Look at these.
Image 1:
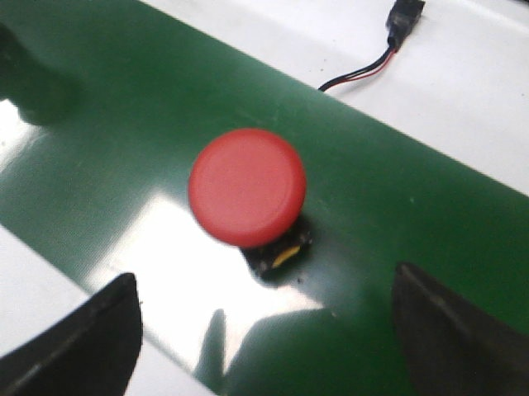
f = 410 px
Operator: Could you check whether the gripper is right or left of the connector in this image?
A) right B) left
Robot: B
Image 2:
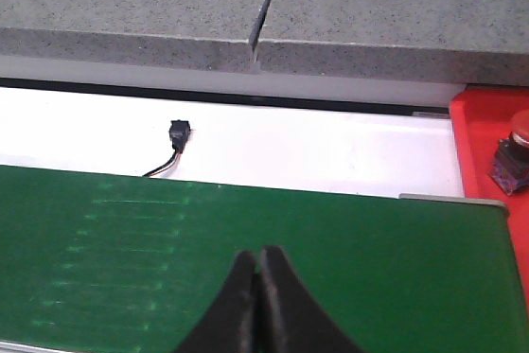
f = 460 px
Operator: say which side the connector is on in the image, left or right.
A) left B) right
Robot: A
